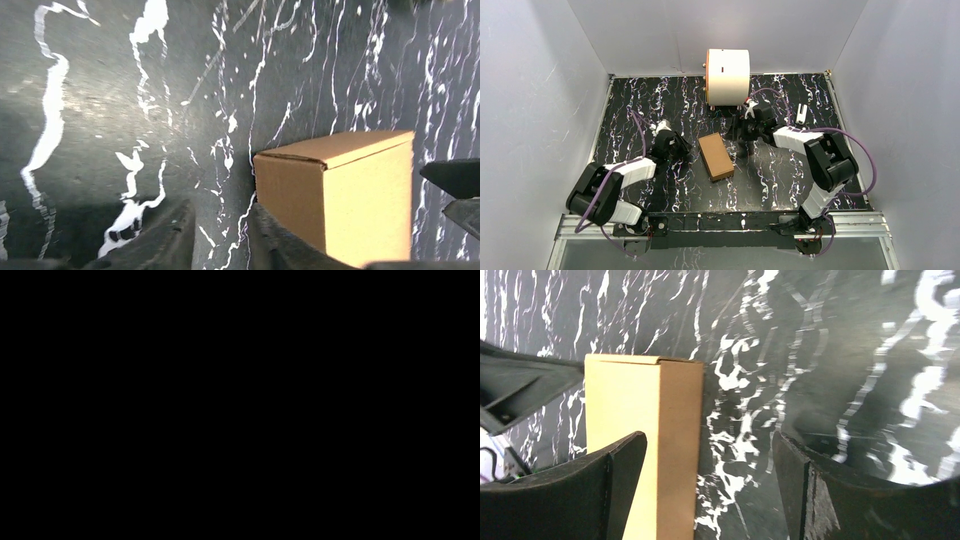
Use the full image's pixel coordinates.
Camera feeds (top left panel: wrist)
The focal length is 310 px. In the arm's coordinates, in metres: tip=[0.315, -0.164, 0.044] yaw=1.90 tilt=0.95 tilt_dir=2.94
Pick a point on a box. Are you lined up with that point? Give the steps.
Box: pixel (351, 189)
Where the gripper would land if lowered vertically: (193, 200)
Gap right in the picture ≈ 0.065 m
Gap up in the picture ≈ 0.007 m
Picture right, in the arm's axes = (cos(yaw), sin(yaw)) = (cos(1.90), sin(1.90)) = (-0.323, 0.946)
Picture up, in the arm's axes = (-sin(yaw), cos(yaw)) = (-0.946, -0.323)
Move = gap right * picture right + gap up * picture up = 0.065 * (-0.323, 0.946) + 0.007 * (-0.946, -0.323) = (-0.028, 0.059) m
Target = tip + move = (0.315, -0.164) + (-0.028, 0.059) = (0.287, -0.105) m
Distance to move = sqrt((-0.028)^2 + 0.059^2) = 0.065 m
Lined up (within 0.02 m)? 0.065 >= 0.02, so no
